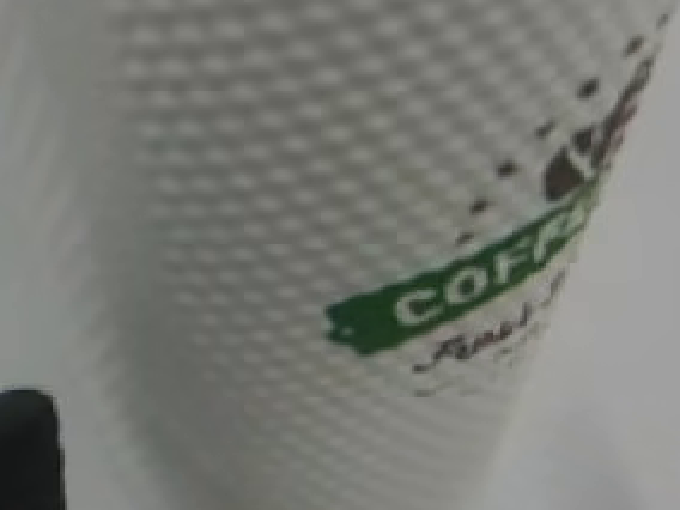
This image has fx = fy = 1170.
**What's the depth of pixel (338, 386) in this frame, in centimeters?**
About 12.0 cm.

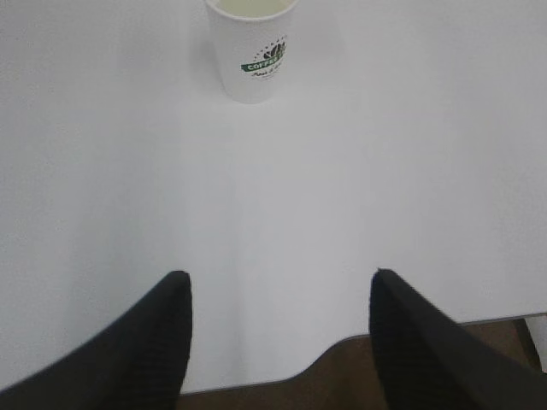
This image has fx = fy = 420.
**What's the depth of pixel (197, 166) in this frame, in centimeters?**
About 39.9 cm.

